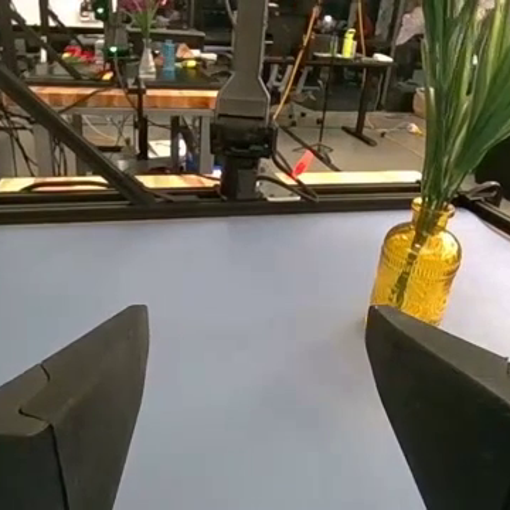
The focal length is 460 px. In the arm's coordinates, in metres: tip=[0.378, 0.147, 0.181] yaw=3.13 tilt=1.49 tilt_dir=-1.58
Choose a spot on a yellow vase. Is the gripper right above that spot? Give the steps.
Yellow vase: pixel (421, 248)
Going straight down, the gripper lands: below the image
Error right in the image ≈ 0.153 m
Error up in the image ≈ 0.261 m
Image right, in the arm's axes = (cos(yaw), sin(yaw)) = (cos(3.13), sin(3.13)) = (-1.000, 0.012)
Image up, in the arm's axes = (-sin(yaw), cos(yaw)) = (-0.012, -1.000)
Move = error right · image right + error up · image up = 0.153 · (-1.000, 0.012) + 0.261 · (-0.012, -1.000) = (-0.156, -0.259) m
Goal = tip + move = (0.378, 0.147) + (-0.156, -0.259) = (0.222, -0.112) m
Distance to move = √((-0.156)² + (-0.259)²) = 0.302 m
Lined up (within 0.02 m)? 0.302 ≥ 0.02, so no
